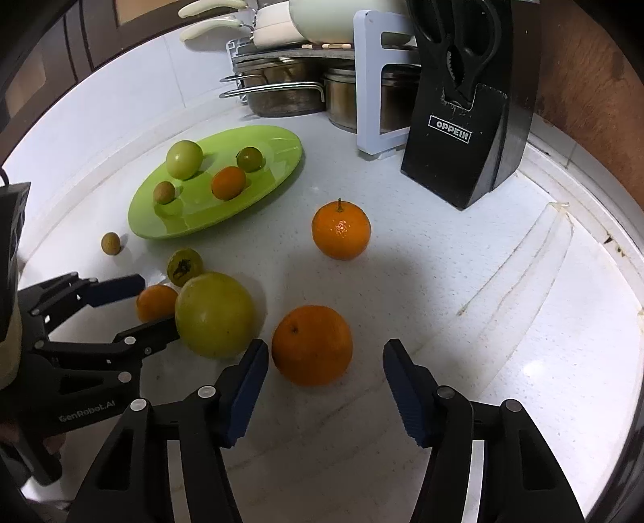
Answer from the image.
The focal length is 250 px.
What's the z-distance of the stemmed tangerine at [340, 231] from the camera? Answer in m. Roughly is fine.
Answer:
about 0.16m
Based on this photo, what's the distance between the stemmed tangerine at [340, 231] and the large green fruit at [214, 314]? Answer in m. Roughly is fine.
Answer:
about 0.09m
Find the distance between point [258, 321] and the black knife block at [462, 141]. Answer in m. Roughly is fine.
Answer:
about 0.21m
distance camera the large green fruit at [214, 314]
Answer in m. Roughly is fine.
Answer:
about 0.11m
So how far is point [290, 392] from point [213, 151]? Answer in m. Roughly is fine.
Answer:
about 0.33m
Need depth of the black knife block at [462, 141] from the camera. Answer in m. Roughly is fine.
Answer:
about 0.16m
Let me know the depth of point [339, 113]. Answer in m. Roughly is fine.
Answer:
about 0.29m
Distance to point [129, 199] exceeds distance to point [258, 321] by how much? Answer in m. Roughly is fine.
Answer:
about 0.12m
